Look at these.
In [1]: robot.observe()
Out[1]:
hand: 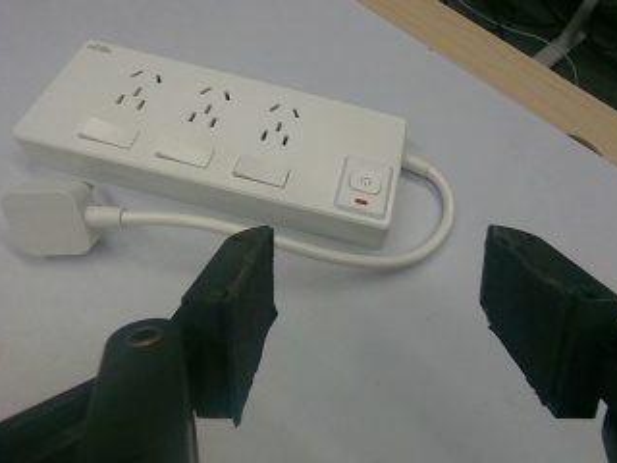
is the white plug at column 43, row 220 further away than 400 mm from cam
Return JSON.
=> {"result": false}
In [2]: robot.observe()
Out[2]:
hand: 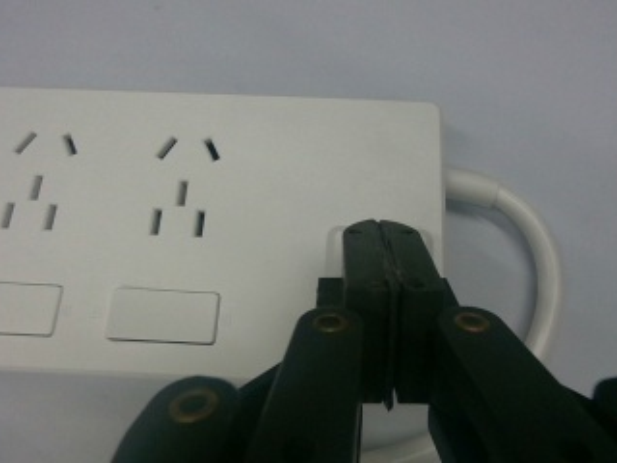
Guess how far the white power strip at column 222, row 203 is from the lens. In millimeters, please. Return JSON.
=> {"result_mm": 125}
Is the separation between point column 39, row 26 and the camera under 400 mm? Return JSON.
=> {"result": true}
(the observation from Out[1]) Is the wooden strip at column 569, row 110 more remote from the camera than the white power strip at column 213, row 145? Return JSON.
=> {"result": true}
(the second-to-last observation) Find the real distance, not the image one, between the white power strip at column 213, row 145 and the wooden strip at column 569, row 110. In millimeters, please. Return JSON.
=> {"result_mm": 312}
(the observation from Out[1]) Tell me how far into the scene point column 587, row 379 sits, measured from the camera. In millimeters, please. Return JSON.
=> {"result_mm": 69}
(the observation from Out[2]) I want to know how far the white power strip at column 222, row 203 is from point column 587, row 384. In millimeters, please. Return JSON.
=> {"result_mm": 124}
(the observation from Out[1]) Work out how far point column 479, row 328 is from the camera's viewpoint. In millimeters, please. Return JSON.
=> {"result_mm": 226}
